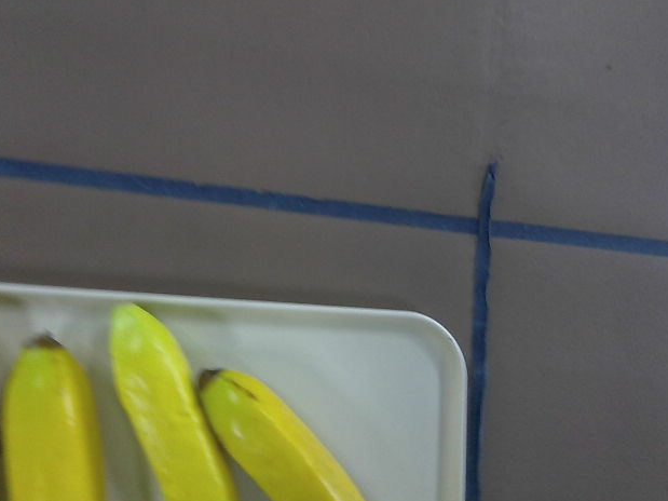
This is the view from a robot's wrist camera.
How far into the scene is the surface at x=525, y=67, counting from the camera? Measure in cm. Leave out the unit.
32.7
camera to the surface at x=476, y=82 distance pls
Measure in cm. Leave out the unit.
32.3
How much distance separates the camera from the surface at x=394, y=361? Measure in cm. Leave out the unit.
29.8
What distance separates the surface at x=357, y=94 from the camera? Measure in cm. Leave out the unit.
31.4
